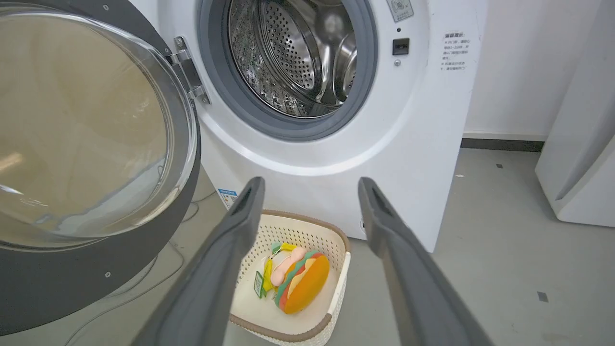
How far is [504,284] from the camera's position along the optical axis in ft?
1.60

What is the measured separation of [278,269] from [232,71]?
447 millimetres

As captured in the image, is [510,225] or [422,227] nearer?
[422,227]

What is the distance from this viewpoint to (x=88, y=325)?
57.4 centimetres

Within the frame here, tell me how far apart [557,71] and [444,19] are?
643 millimetres

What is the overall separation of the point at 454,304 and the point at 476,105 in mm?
899

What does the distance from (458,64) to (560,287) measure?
20.76 inches

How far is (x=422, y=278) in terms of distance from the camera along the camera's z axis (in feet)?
0.22

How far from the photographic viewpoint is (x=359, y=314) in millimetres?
495

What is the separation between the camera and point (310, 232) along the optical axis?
1.805ft

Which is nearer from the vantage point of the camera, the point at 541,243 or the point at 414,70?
the point at 414,70

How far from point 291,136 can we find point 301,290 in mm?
320

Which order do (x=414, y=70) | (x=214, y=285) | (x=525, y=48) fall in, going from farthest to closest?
(x=525, y=48) > (x=414, y=70) > (x=214, y=285)

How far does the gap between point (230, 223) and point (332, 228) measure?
444 mm

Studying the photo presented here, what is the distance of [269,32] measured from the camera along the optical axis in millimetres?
705

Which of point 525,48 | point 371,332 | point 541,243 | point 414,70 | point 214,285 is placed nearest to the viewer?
point 214,285

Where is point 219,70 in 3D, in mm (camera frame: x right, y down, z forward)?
(-176, -204, 480)

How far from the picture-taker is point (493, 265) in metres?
0.52

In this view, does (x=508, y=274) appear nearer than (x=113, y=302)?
Yes

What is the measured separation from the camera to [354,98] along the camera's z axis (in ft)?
1.30

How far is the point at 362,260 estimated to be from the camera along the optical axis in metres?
0.59

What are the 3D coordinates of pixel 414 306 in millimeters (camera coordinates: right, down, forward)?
(29, 36, 62)

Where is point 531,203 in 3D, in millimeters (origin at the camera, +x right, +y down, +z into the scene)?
(625, 91, 631)
